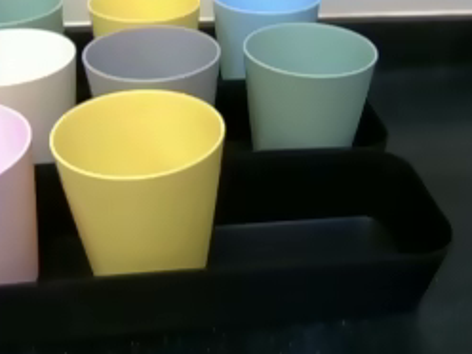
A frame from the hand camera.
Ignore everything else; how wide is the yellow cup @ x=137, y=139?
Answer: Approx. 2.5 inches.
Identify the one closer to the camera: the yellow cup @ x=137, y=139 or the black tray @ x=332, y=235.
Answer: The yellow cup.
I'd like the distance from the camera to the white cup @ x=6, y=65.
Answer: Approx. 14.0 inches.
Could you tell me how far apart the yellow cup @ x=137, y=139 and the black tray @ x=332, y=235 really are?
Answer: Approx. 4.9 inches.
